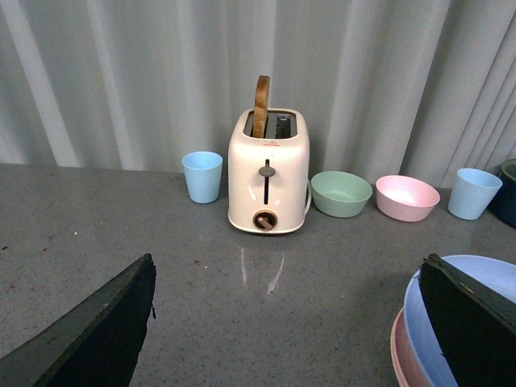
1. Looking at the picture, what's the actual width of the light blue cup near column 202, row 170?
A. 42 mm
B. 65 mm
B
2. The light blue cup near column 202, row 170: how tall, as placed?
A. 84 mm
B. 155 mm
A
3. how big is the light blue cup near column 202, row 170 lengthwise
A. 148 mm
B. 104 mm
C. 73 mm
B
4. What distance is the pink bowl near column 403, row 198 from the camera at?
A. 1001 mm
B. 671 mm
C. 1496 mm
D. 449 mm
B
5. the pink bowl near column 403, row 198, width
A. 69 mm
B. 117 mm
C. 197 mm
B
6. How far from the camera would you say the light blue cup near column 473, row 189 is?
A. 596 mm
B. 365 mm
A
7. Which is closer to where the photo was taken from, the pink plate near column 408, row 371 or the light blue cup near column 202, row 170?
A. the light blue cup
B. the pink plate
B
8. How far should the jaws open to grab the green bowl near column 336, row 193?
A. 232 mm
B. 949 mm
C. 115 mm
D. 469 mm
C
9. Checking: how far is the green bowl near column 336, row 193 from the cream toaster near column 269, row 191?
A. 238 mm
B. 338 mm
A
